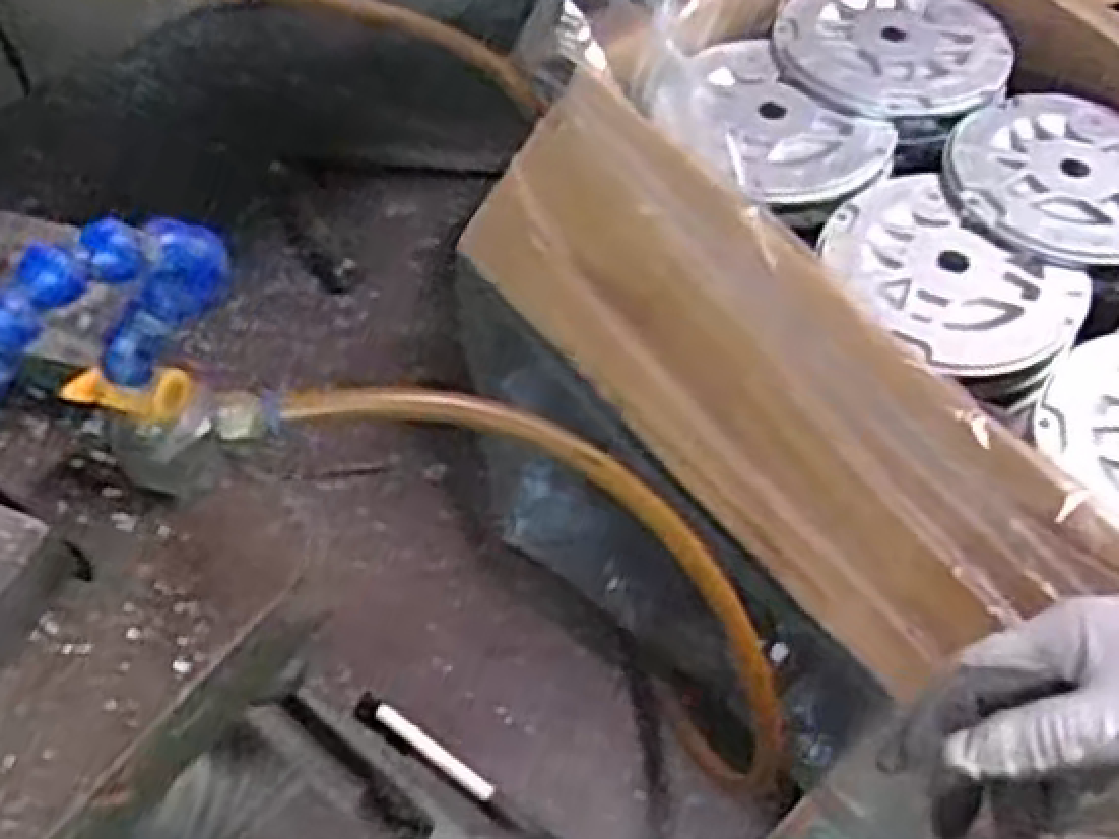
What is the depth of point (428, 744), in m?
0.709
